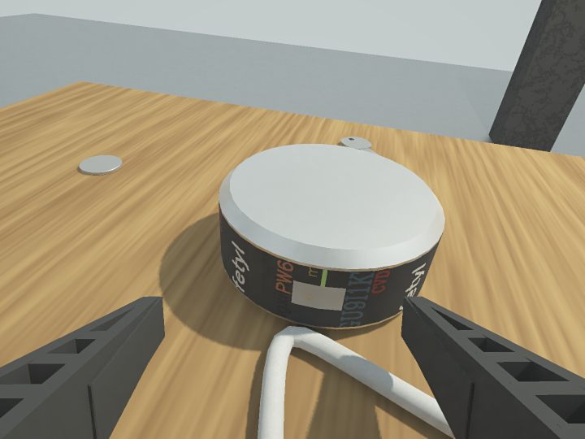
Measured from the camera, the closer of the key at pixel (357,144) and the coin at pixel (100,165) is the coin.
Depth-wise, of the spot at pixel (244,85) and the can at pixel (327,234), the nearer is the can at pixel (327,234).
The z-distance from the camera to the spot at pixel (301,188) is 135mm.
